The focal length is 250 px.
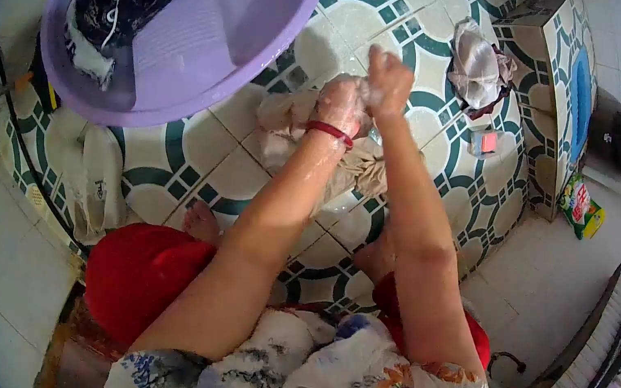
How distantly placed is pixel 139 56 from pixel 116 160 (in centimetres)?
24.3

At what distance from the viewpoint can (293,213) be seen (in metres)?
0.31

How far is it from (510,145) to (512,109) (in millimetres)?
132

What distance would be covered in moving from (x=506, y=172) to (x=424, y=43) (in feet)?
1.90

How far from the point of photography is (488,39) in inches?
17.92

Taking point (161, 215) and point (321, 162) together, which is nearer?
point (321, 162)

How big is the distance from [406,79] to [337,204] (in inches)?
13.89

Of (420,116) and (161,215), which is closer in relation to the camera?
(161,215)

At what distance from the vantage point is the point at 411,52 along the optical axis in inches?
18.33

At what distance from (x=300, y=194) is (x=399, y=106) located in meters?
0.18

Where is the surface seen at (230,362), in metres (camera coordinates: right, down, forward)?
(-0.066, 0.137, 0.161)

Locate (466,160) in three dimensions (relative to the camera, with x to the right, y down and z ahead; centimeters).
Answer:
(45.7, -9.6, 62.7)

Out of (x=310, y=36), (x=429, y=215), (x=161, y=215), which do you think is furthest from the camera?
(x=161, y=215)

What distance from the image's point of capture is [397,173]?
1.080 feet

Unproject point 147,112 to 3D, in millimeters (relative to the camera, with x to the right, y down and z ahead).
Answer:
(-227, -110, 279)

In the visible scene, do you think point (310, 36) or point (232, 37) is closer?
point (232, 37)

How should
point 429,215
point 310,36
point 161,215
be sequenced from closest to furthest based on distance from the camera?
point 429,215 < point 310,36 < point 161,215

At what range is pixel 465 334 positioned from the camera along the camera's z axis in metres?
0.19

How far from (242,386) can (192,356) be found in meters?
0.05

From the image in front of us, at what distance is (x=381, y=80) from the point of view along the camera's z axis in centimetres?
29.7

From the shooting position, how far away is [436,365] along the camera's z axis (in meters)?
0.17

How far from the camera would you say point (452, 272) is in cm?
26.1

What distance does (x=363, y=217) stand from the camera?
2.060 ft
